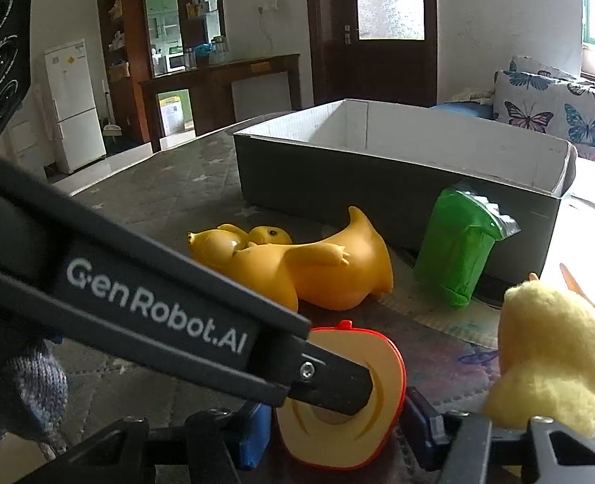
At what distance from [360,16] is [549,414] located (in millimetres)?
2793

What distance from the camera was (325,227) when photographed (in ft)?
1.058

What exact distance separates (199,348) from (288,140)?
0.858 ft

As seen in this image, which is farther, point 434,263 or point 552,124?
point 552,124

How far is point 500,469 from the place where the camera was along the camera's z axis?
122 millimetres

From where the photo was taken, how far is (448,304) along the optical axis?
22.1 centimetres

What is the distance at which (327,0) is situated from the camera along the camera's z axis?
2.225 meters

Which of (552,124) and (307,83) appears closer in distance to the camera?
(552,124)

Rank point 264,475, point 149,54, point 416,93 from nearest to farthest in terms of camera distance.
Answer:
1. point 264,475
2. point 416,93
3. point 149,54

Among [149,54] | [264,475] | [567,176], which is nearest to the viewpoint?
[264,475]

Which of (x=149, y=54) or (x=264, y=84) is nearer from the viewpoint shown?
(x=264, y=84)

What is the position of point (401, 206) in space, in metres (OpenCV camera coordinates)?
(0.073, -0.026, 0.266)

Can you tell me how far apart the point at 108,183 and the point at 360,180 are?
17.20 inches

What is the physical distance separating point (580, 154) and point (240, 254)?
1601 mm

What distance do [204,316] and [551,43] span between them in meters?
2.134

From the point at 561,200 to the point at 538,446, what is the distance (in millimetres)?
182

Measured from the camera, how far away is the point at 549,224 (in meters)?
0.200

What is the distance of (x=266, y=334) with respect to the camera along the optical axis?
8.1 cm

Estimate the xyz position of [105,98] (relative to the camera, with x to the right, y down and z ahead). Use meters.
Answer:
(-2.411, -1.859, 4.190)

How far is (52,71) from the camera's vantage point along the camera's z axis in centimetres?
315.8

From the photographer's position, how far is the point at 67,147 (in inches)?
139.65

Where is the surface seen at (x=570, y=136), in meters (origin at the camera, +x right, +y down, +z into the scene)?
(1.090, -0.485, 1.254)

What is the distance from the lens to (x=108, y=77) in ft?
13.534
